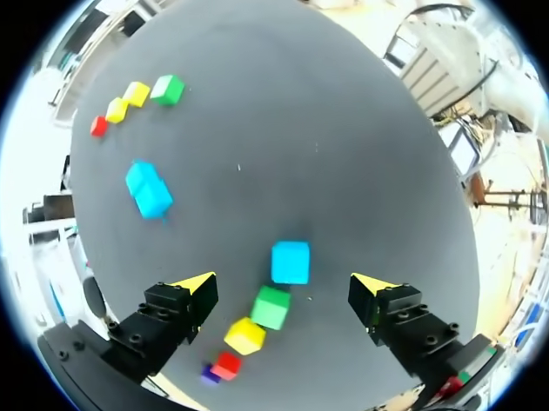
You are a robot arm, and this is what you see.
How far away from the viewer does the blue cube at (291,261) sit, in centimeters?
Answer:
14.3
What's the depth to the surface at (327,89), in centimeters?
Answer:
15.9
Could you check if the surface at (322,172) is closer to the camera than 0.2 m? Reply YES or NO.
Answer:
YES
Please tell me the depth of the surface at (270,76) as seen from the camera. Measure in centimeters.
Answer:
16.9
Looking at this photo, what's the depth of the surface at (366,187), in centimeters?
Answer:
15.7
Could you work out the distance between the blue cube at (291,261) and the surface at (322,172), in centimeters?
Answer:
8.4
